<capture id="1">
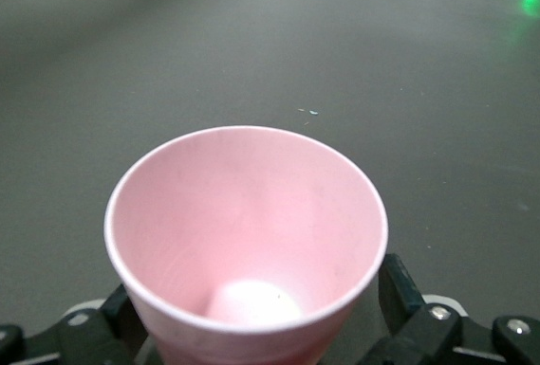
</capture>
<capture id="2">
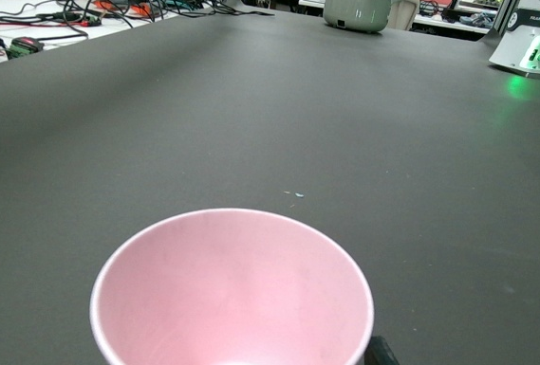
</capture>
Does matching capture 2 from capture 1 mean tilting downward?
No.
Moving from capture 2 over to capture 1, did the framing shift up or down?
Down.
